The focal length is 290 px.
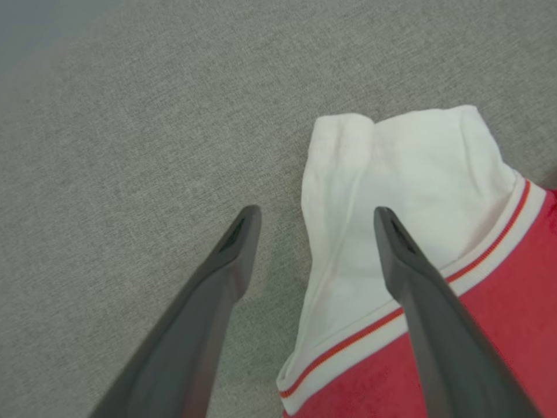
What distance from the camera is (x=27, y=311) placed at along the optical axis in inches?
6.73

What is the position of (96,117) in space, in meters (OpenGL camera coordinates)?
(-0.110, 0.056, -0.180)

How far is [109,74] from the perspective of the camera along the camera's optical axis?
0.184 meters

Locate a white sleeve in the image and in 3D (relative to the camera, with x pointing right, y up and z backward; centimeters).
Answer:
(401, 168), at (5.9, 1.9, -13.0)

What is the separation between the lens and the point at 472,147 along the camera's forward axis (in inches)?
5.01

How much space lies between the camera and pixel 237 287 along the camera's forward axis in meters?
0.085

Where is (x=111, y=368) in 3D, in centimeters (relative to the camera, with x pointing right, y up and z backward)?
(-8.9, -8.6, -16.0)

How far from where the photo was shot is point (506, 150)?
139 millimetres

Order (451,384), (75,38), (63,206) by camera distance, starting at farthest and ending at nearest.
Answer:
1. (75,38)
2. (63,206)
3. (451,384)

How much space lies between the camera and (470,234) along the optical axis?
5.03 inches

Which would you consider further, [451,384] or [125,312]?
[125,312]

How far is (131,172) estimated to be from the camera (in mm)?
170

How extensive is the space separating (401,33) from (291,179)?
111 millimetres

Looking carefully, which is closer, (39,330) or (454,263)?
(454,263)

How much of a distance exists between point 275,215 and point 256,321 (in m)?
0.056

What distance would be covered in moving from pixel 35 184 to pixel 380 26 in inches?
9.01

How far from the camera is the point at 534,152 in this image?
137mm

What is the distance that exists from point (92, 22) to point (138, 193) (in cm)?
13.0
